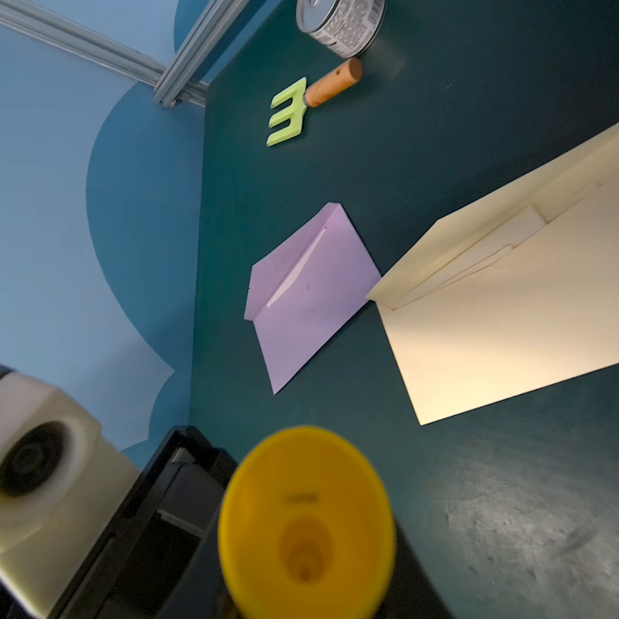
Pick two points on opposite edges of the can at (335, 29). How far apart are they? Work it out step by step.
Physical span ≈ 8.4 cm
Edges: (299, 29), (378, 29)
Apparent span = 378 - 299 = 79 px
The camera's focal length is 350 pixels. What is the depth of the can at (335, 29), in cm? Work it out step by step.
Distance = focal length * physical span / apparent span = 350 * 8.4 / 79 = 37.2 cm
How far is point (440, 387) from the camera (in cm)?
28.5
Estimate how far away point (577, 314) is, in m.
0.218
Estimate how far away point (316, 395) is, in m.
0.404
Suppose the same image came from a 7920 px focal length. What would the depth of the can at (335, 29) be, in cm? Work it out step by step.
Distance = focal length * physical span / apparent span = 7920 * 8.4 / 79 = 842.1 cm
